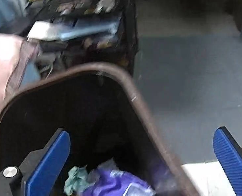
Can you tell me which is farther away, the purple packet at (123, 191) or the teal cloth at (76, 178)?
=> The teal cloth
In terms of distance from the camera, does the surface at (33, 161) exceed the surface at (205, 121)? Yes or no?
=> No
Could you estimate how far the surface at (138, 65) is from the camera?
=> 134.5 centimeters
